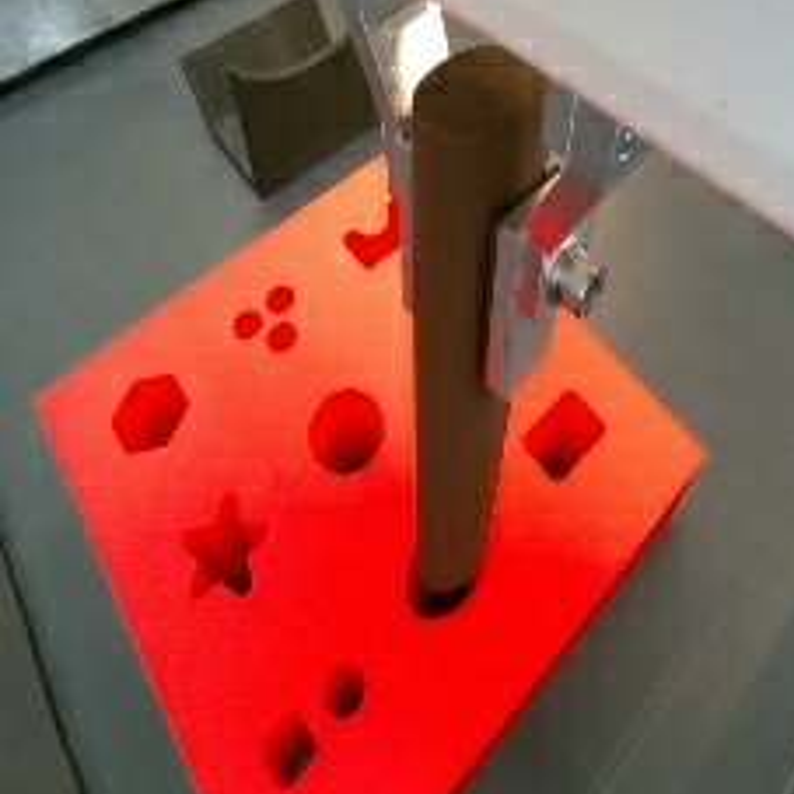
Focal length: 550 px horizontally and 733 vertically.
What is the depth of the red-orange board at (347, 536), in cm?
23.7
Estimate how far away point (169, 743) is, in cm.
24.6
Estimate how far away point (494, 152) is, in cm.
11.1
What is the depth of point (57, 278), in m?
0.366
